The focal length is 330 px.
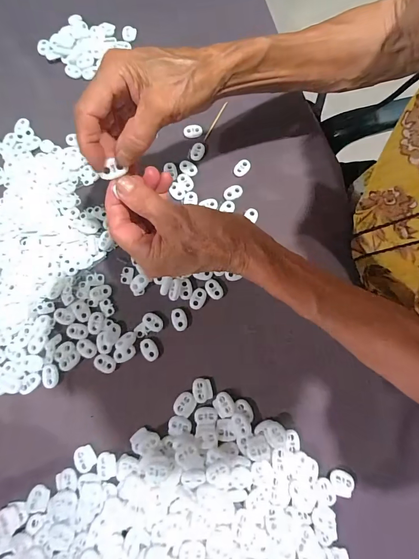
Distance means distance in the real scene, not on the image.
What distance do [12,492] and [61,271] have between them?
205mm

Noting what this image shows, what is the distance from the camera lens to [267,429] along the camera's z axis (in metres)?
0.35

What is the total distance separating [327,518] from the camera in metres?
0.34

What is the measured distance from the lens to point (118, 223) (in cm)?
24.3

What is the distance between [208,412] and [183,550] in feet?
0.34

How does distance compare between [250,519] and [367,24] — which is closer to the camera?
[367,24]

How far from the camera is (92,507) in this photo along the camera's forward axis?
1.106ft

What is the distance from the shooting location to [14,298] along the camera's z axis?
34.3 centimetres

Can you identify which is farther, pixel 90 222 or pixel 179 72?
pixel 90 222

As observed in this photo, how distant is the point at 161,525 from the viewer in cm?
32.7

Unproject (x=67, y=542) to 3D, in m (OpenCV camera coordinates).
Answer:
(-0.126, 0.223, 0.330)

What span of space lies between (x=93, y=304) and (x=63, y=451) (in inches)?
5.42

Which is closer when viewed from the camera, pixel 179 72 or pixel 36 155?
pixel 179 72

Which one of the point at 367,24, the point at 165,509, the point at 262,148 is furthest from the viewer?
the point at 262,148

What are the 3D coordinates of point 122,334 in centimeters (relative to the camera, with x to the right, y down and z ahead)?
(-9.1, 5.2, 35.3)

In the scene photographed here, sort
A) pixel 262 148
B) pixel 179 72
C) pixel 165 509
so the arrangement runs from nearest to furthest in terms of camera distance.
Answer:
pixel 179 72 → pixel 165 509 → pixel 262 148

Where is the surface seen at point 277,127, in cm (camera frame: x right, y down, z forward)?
(8.5, -19.3, 38.2)

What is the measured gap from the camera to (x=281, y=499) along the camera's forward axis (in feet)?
1.11

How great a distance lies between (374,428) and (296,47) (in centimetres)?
36.8

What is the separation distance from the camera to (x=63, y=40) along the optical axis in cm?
36.5

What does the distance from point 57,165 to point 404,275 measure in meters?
0.38

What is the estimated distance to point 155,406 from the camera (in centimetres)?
35.3

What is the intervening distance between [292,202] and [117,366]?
258 millimetres
